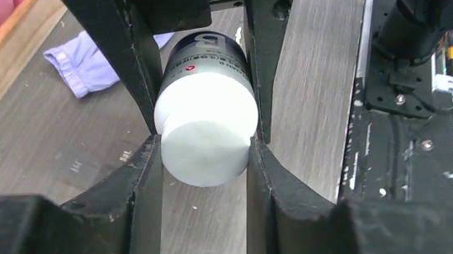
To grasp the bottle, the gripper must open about 5 cm.
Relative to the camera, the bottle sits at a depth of 13 cm.
